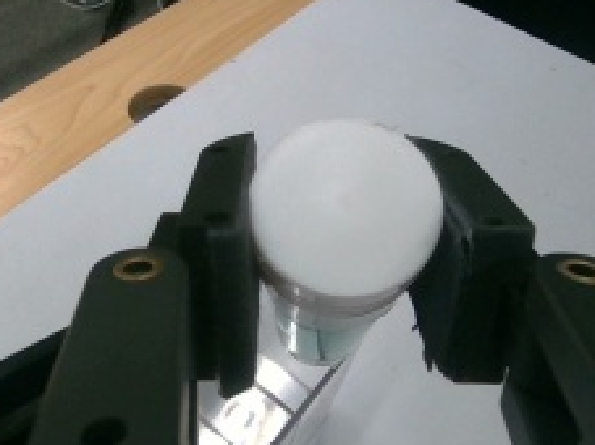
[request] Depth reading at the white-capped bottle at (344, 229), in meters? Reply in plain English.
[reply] Looks like 0.093 metres.
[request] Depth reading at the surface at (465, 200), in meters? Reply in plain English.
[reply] Looks like 0.093 metres.
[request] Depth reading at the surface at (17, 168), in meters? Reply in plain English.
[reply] Looks like 0.350 metres.
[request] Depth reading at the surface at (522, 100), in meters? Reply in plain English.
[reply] Looks like 0.414 metres.
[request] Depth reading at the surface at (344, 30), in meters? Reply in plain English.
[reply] Looks like 0.440 metres.
